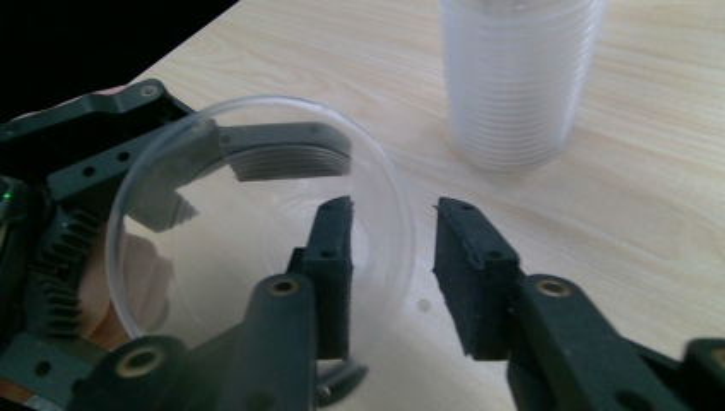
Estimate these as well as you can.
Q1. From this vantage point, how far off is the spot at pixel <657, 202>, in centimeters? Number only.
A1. 18.2

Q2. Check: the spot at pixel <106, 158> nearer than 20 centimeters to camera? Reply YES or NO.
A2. YES

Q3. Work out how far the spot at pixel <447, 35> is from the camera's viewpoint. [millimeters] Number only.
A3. 178

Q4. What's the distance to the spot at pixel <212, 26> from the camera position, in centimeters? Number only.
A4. 43.0

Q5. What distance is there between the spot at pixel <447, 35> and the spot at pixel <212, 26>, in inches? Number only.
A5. 13.9

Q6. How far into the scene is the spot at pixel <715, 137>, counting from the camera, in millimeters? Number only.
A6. 193

